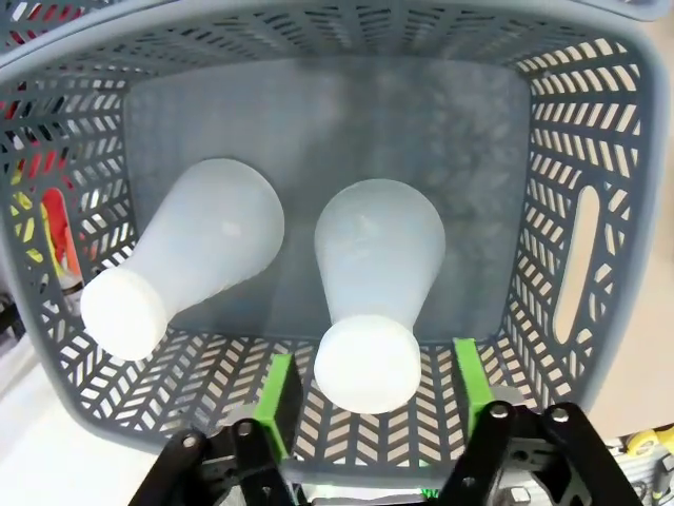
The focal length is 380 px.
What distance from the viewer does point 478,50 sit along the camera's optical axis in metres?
0.171

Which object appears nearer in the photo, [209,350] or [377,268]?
[377,268]

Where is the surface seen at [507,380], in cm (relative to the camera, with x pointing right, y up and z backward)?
(11.1, -8.0, -22.8)

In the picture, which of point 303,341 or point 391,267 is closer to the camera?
point 391,267

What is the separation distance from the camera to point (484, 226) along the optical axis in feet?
0.794

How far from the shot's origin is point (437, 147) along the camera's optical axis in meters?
0.226

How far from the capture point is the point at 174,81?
0.738 feet

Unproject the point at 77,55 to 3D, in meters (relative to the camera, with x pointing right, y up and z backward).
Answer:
(-0.113, 0.088, -0.120)

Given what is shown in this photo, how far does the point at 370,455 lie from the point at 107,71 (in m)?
0.263

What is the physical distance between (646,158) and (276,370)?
15.9cm

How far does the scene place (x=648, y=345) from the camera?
0.887 feet

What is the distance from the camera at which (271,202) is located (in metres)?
0.239

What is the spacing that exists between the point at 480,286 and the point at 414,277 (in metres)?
0.107

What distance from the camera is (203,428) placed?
0.210m

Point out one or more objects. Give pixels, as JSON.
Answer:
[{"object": "grey plastic mesh basket", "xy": [590, 211]}]

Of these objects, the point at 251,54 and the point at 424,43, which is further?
the point at 251,54

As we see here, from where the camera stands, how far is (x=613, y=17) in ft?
0.277

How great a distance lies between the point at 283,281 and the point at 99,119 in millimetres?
177
